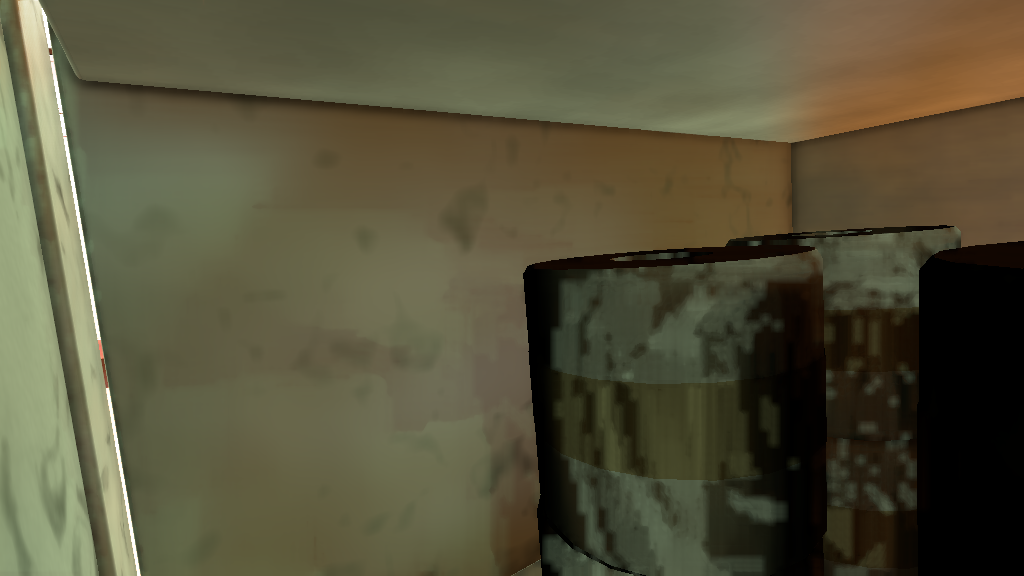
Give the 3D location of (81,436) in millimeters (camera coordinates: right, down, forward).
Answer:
(-141, 49, 160)

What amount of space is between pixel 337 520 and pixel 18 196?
0.615 feet

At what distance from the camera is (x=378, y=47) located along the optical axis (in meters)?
0.176

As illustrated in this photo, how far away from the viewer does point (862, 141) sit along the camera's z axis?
0.441 m

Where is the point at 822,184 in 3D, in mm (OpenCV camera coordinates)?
(300, -100, 472)

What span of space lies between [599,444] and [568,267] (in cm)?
6.0

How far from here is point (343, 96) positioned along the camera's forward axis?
0.751 feet

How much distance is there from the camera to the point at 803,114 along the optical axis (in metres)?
0.355

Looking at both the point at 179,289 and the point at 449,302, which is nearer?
the point at 179,289

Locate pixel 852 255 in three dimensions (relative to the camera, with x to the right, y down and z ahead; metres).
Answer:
(0.160, -0.015, 0.230)

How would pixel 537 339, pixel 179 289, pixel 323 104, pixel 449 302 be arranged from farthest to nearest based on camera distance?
pixel 449 302, pixel 323 104, pixel 179 289, pixel 537 339

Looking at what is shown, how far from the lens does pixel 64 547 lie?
0.428 feet

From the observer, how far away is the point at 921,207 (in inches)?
16.24

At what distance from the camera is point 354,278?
0.247 meters

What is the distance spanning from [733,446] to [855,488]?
150 millimetres

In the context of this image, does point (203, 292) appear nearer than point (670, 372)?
No

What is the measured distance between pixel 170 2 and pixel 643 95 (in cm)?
21.6

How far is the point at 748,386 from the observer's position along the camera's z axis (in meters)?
0.144

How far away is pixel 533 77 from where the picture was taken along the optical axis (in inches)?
8.80

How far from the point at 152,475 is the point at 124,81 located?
0.520 feet

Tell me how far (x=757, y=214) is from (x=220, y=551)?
47.4 cm

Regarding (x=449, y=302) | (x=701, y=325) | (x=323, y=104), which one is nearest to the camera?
(x=701, y=325)

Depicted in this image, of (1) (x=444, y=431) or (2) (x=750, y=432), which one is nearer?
(2) (x=750, y=432)
